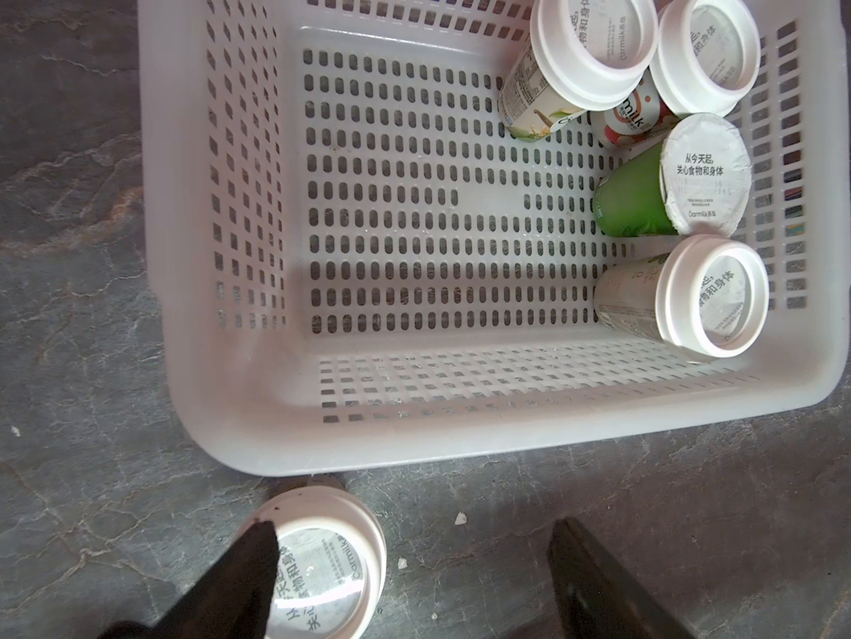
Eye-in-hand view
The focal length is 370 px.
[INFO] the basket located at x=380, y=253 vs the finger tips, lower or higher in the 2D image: higher
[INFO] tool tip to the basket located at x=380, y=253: 18 cm
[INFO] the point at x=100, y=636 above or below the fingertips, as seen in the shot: below
